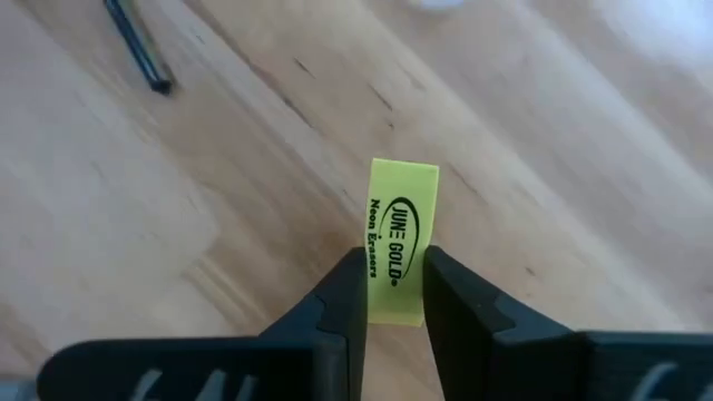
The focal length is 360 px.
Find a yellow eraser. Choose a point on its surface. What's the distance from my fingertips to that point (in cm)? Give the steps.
Where the fingertips would meet: at (398, 262), depth ≈ 10.9 cm
Yellow eraser: at (402, 241), depth ≈ 10.3 cm
Forward = object depth − fingertip depth = 10.3 − 10.9 = -0.6 cm
Right of the fingertips ≈ 0.1 cm
Down from the fingertips ≈ -0.7 cm
Total distance = √(forward² + right² + down²) = √((-0.6)² + 0.1² + (-0.7)²) = 0.9 cm
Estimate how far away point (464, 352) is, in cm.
7.1
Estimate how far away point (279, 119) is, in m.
0.130
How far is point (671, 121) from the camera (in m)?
0.132
